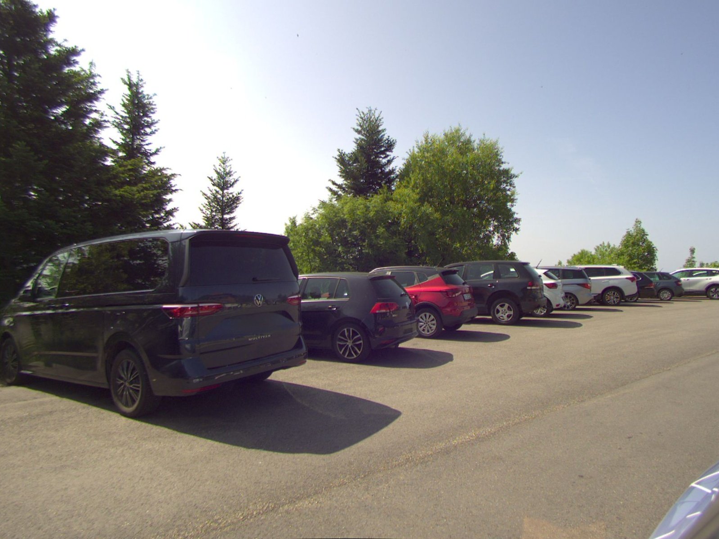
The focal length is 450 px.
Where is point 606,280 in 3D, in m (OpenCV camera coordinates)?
(10.12, 0.41, 18.58)

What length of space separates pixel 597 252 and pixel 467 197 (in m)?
16.3

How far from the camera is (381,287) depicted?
287 inches

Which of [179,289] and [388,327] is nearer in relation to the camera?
[179,289]

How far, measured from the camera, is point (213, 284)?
172 inches

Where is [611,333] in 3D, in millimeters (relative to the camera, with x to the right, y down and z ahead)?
(5653, 1392, 10208)

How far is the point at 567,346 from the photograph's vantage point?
8496 mm

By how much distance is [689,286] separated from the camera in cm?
2443

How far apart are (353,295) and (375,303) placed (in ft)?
1.29

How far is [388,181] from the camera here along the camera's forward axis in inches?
888

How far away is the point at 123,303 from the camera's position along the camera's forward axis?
4.60 meters

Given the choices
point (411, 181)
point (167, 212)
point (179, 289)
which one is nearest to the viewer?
point (179, 289)

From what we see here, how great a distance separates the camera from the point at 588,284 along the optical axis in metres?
16.0

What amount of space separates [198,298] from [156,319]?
1.56ft

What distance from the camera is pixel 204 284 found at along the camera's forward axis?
4334 millimetres

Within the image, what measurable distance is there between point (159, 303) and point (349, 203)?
567 inches

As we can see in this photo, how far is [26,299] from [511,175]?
21539 mm

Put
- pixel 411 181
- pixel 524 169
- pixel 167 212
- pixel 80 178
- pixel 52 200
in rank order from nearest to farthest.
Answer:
pixel 52 200
pixel 80 178
pixel 167 212
pixel 411 181
pixel 524 169

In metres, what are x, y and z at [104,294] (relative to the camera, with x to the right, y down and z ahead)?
(-2.78, 0.26, 4.78)

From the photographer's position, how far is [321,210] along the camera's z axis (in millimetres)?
21058

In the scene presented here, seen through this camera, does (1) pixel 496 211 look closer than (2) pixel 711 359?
No

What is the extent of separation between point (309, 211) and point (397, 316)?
45.7ft
